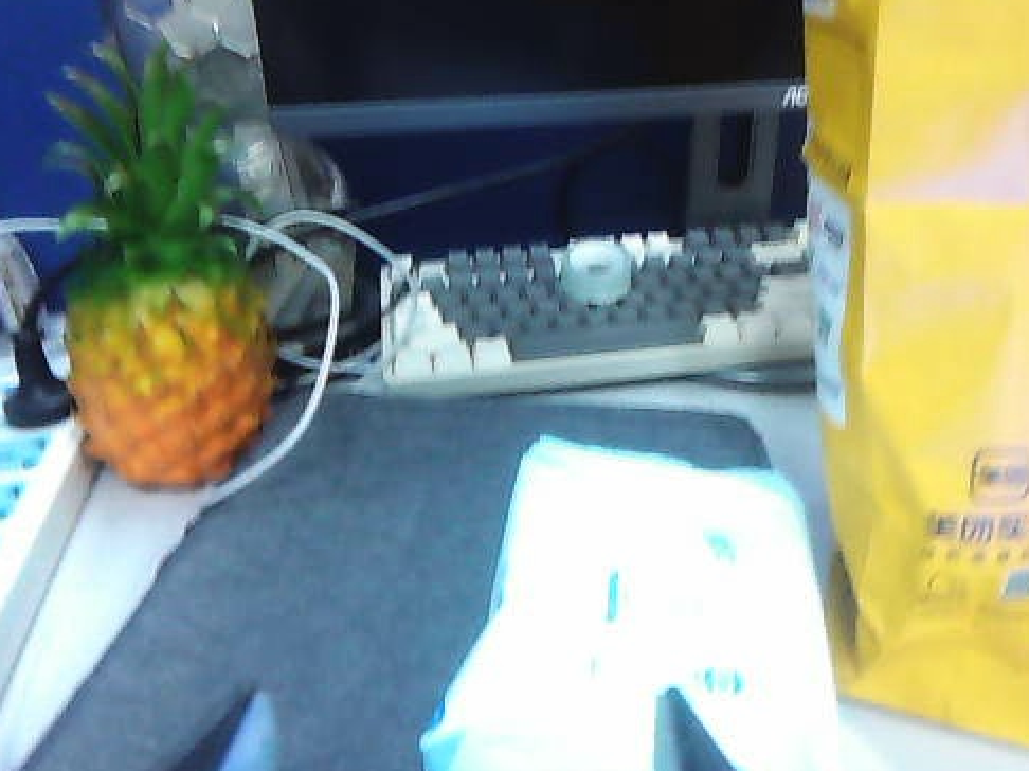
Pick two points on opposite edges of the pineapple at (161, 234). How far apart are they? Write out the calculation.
Physical span ~ 21.3 cm
Endpoints: (149, 61), (179, 485)
Span in pixels = sqrt((179 - 149)**2 + (485 - 61)**2) = 425 px
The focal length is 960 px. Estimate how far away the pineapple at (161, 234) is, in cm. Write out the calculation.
Distance from the camera = focal length * physical span / span in pixels = 960 * 21.3 / 425 = 48.1 cm
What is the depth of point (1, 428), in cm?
50.9
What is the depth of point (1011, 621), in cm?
33.8
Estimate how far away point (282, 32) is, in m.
0.505
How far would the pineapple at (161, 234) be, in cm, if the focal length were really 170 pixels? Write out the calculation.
Distance from the camera = focal length * physical span / span in pixels = 170 * 21.3 / 425 = 8.5 cm
